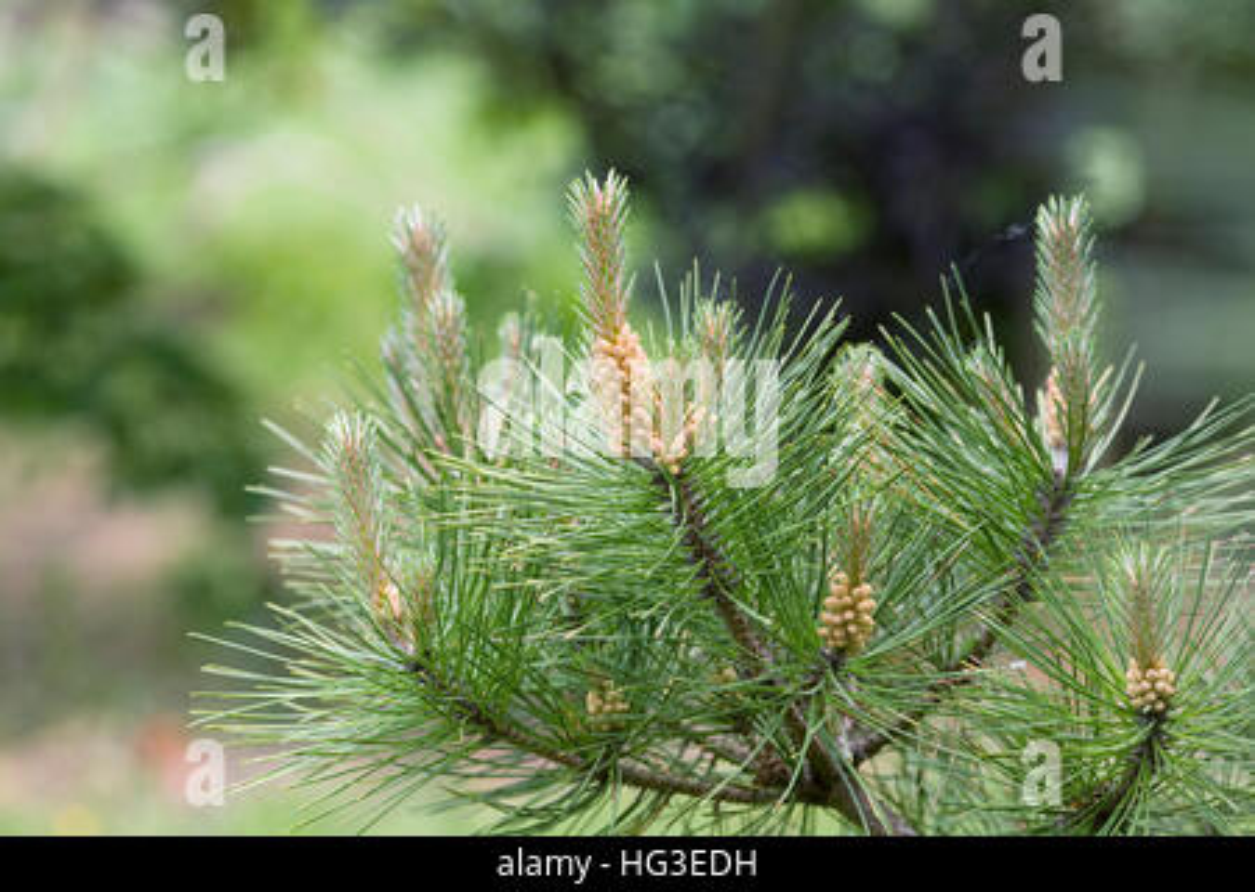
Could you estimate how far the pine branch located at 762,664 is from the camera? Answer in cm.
98.4
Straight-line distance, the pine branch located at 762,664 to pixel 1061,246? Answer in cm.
24.2
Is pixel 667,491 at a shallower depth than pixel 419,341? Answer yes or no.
yes
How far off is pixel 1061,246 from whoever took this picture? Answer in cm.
95.2
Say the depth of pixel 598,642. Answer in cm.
106.2
